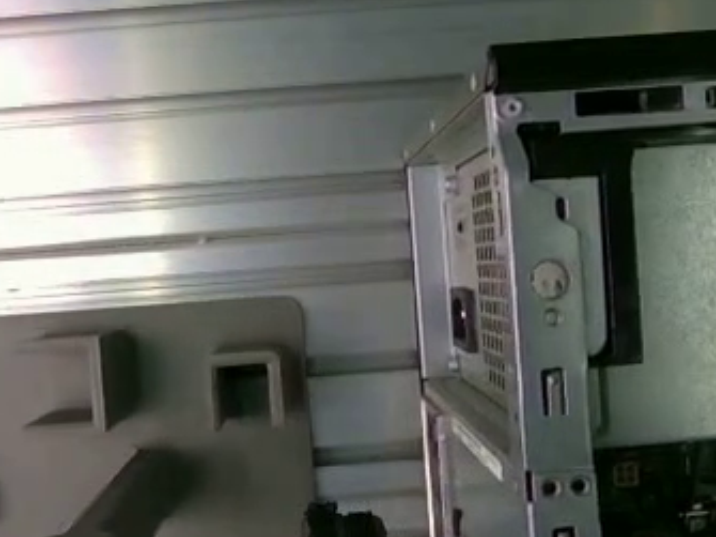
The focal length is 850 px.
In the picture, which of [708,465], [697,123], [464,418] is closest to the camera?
[697,123]

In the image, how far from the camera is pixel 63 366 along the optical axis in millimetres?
358

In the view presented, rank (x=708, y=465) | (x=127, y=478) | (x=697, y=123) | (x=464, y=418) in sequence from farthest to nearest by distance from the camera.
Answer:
(x=708, y=465) → (x=127, y=478) → (x=464, y=418) → (x=697, y=123)

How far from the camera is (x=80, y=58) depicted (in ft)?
1.198

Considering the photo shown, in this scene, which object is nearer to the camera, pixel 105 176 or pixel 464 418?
pixel 464 418

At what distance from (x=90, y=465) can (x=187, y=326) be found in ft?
0.239

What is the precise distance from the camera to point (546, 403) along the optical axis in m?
0.203

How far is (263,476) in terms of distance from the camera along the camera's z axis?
36.5 centimetres

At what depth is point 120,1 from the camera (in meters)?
0.366

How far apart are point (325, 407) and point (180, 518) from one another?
3.13 inches

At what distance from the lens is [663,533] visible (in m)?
0.364

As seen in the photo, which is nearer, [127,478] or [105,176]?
[127,478]

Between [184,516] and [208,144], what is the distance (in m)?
0.162

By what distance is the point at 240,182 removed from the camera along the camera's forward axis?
1.214 feet

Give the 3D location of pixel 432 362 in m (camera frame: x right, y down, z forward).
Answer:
(0.032, 0.040, 0.364)

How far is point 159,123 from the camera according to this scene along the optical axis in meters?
0.367

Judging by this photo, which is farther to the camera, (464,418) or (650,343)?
(464,418)

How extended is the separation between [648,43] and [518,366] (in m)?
0.085

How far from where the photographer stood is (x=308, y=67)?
0.371 meters

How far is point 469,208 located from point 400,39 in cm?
9.8

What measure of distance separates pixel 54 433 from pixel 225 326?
8.7 cm

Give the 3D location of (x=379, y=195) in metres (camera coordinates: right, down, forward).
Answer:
(0.009, -0.032, 0.374)

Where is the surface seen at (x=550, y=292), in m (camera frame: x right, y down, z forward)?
(0.045, 0.006, 0.204)
